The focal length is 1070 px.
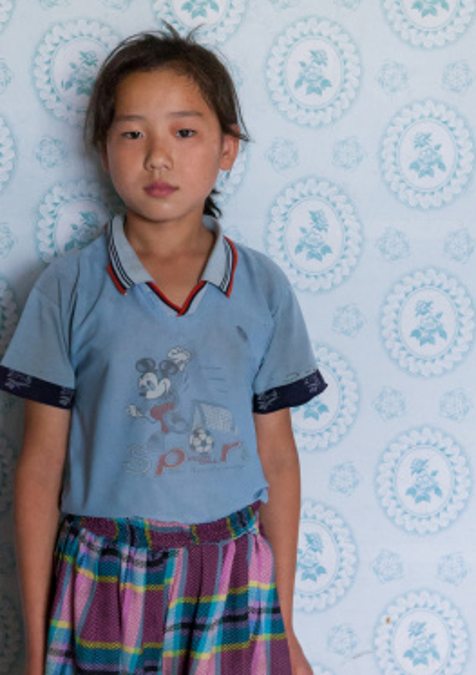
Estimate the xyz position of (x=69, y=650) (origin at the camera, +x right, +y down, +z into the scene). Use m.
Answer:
(-0.17, 0.31, 1.09)

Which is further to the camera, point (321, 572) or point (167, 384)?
point (321, 572)

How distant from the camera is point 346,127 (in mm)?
1232

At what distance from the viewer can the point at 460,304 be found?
4.18 feet

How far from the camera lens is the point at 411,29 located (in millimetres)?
1221

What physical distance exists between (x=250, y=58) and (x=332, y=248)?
0.24 meters

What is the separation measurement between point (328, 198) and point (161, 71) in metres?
0.28

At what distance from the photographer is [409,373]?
1.28m

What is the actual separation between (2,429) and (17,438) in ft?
0.07

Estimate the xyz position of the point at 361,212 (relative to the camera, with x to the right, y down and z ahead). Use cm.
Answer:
(14, -15, 125)

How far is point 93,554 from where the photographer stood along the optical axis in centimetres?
107

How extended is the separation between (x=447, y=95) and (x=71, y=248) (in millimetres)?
473

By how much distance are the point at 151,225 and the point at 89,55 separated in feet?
0.79

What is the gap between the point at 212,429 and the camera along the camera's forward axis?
107 centimetres

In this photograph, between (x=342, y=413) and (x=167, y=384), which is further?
(x=342, y=413)

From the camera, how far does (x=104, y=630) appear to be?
1060 mm

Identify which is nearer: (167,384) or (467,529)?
(167,384)

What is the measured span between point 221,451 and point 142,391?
0.10 metres

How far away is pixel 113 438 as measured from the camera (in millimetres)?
1060

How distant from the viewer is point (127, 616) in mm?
1050

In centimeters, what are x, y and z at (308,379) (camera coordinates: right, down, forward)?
(7, 4, 114)
